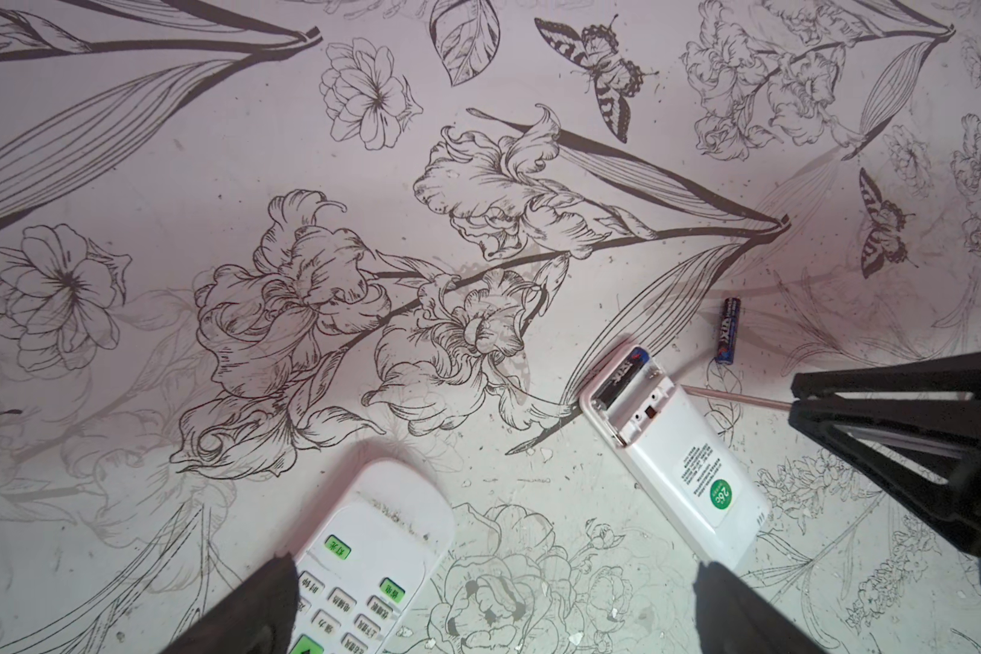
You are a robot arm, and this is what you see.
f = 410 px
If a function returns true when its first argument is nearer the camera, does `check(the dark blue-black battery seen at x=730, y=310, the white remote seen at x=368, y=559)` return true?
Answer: No
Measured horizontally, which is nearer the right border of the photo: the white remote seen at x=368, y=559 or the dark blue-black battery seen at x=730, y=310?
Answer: The dark blue-black battery
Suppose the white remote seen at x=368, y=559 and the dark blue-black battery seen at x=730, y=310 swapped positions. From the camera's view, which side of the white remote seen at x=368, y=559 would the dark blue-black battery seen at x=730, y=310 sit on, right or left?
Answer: Left
